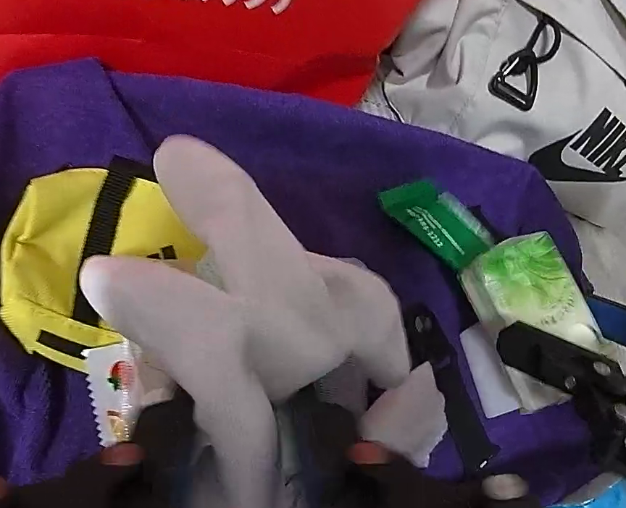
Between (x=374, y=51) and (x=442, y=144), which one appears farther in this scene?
(x=442, y=144)

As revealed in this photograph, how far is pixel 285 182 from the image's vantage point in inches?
8.76

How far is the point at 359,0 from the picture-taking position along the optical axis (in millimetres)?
175

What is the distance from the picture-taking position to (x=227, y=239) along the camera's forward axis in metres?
0.11

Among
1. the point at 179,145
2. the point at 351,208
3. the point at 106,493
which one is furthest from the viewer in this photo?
the point at 351,208

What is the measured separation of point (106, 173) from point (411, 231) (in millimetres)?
159

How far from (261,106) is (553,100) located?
193mm

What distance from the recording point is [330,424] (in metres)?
0.09

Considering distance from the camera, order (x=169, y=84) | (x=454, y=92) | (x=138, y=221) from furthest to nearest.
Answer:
1. (x=454, y=92)
2. (x=169, y=84)
3. (x=138, y=221)

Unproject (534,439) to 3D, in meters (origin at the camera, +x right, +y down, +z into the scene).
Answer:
(0.133, 0.106, 0.221)

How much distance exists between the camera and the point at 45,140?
6.17 inches

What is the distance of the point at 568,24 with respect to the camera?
223mm

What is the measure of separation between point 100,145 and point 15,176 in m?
0.04

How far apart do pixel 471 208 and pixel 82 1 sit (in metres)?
0.25

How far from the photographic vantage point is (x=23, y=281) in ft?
0.39

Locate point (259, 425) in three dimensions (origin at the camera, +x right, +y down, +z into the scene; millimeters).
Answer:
(-12, 41, 101)

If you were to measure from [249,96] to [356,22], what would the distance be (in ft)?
0.21

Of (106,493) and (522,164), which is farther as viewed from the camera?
(522,164)

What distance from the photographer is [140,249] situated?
15.2 cm

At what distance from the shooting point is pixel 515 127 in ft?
0.86

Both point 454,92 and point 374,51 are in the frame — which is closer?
point 374,51

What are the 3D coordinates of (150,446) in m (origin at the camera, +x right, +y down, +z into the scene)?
(-0.032, 0.039, 0.080)

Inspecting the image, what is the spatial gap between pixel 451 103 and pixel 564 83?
0.08 meters
